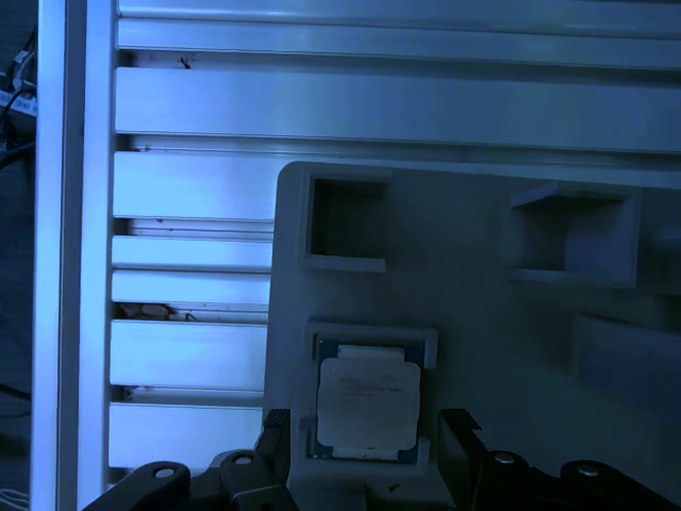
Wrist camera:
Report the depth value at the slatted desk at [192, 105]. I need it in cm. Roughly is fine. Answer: 20cm.
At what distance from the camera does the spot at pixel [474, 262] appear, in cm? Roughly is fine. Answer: 19cm.
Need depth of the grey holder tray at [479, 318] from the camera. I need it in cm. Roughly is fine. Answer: 19cm.
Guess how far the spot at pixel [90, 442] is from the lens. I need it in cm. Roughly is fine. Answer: 20cm.
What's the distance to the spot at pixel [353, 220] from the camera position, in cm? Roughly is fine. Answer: 19cm.
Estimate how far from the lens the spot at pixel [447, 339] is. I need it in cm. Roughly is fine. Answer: 19cm.
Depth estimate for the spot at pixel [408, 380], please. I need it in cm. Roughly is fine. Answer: 18cm.
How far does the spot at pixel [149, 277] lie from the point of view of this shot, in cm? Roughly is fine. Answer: 20cm.
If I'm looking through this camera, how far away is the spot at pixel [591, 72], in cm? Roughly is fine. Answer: 20cm.
